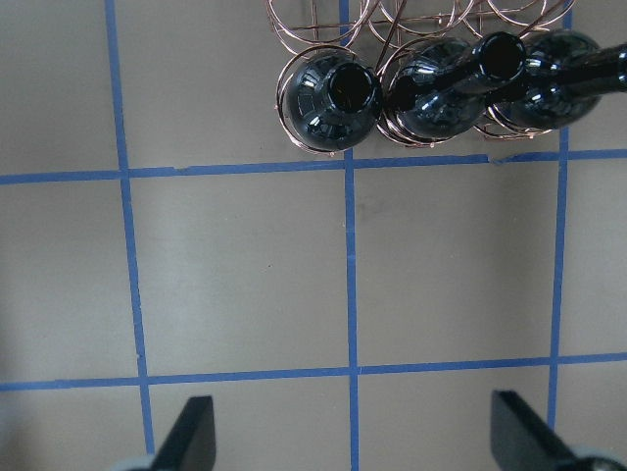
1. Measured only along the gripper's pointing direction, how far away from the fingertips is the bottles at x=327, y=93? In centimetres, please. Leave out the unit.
9.0
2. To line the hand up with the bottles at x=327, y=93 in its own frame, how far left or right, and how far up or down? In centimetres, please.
left: 0.6, then up: 12.6
